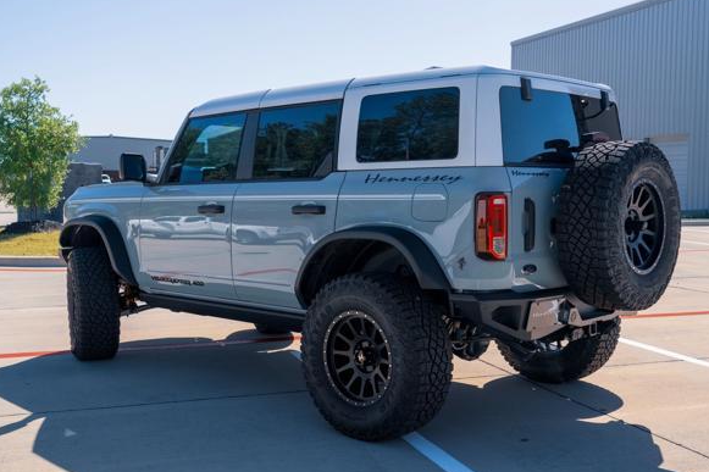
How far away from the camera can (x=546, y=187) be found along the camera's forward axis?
4240mm

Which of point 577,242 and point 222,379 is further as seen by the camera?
point 222,379

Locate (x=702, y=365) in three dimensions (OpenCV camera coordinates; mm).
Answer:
(2757, 1025, 6294)

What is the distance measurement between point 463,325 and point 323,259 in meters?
0.93

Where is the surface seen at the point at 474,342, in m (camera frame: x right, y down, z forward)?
(0.73, 0.65, 4.89)

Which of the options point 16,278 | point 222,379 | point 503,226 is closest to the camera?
point 503,226

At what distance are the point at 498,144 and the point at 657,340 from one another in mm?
3923

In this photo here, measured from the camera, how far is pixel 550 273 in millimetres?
4289

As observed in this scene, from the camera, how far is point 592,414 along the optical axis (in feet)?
16.6

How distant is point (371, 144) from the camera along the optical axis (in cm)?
470

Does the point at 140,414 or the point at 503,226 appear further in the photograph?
the point at 140,414

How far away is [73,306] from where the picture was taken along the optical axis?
6396 millimetres

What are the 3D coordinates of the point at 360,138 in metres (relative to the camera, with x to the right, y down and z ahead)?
(0.04, -0.58, 4.76)

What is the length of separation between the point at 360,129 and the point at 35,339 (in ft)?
14.0

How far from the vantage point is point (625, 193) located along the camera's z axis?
4125 mm

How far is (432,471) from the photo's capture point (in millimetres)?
4029

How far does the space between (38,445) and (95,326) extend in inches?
76.0

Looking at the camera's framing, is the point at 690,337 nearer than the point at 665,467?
No

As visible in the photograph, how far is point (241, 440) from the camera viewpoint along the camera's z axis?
14.7 feet

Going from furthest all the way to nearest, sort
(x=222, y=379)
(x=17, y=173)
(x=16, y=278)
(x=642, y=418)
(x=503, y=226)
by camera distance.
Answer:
(x=17, y=173)
(x=16, y=278)
(x=222, y=379)
(x=642, y=418)
(x=503, y=226)

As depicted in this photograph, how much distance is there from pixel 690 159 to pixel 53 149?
2490cm

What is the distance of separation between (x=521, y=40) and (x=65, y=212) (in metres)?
37.9

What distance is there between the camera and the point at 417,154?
444 cm
